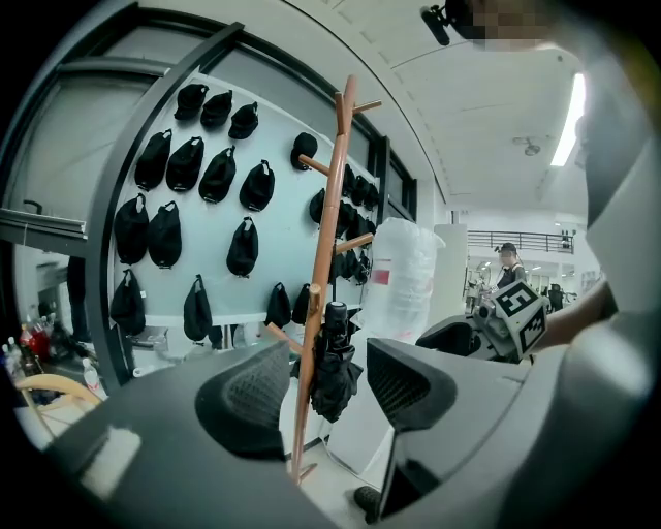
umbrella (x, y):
(x=333, y=362)
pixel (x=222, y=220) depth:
24.4 inches
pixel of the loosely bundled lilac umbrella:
not visible
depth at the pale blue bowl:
no pale blue bowl in view
